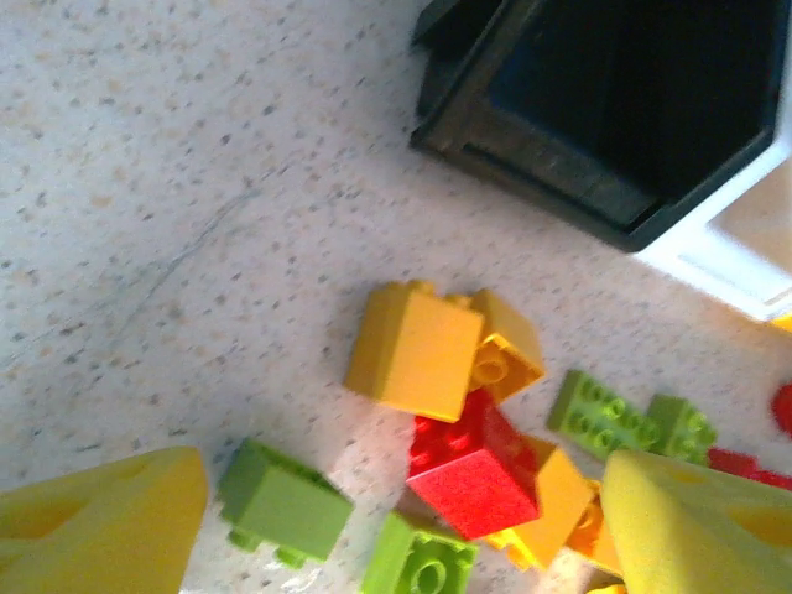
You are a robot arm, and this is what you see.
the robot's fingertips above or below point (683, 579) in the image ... above
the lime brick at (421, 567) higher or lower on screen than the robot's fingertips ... lower
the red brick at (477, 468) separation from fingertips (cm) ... 7.5
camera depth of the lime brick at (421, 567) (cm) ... 16.8
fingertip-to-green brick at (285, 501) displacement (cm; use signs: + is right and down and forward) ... (-3.4, 4.2, 2.8)
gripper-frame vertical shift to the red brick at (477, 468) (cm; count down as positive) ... 5.0
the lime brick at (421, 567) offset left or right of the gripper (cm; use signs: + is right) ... 0.7
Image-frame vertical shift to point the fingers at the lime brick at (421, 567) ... down
